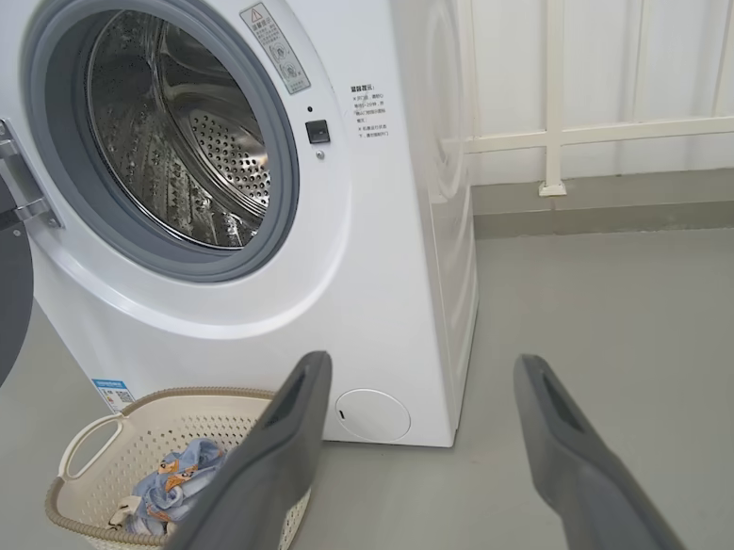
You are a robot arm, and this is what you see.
depth from camera for the point at <144, 130>
Options: 68cm | 197cm | 115cm
Answer: 68cm
What is the distance between the camera and the point at <76, 208>?
Options: 14cm | 61cm | 7cm | 29cm
Answer: 61cm
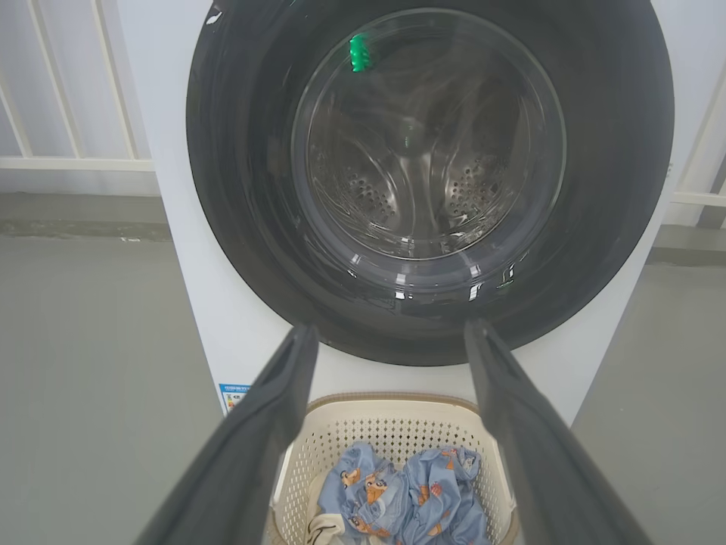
depth from camera for the point at <535, 125>
Options: 39cm | 25cm
Answer: 39cm
What is the distance between the camera and the point at <448, 496>?
Options: 47cm | 97cm | 23cm
Answer: 47cm
